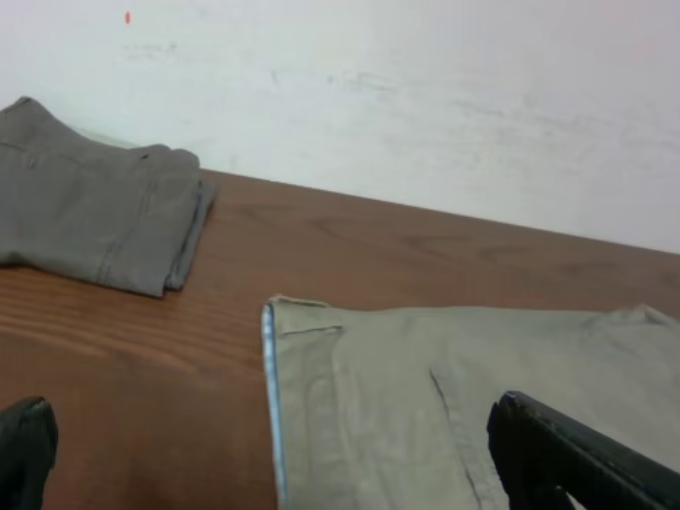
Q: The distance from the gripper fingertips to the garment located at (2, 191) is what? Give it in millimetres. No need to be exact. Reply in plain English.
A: Distance from the claw tips to the garment located at (2, 191) is estimated at 421 millimeters.
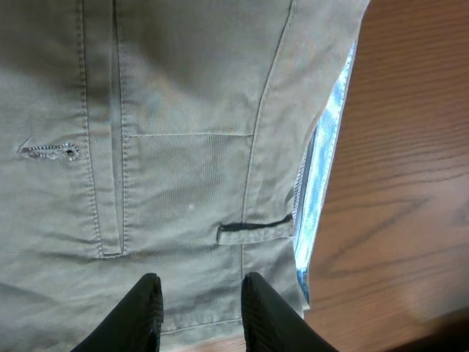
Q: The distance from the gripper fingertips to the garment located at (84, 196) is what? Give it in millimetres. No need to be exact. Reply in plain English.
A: Distance from the claw tips to the garment located at (84, 196) is estimated at 122 millimeters.
